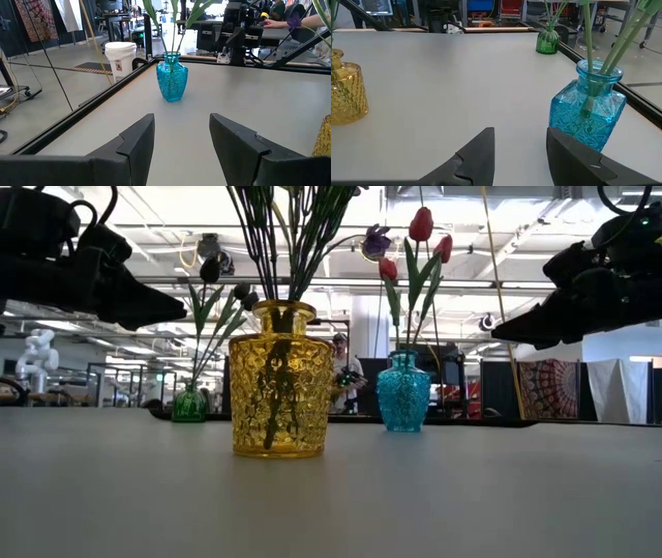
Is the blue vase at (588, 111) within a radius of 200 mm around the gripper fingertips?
yes

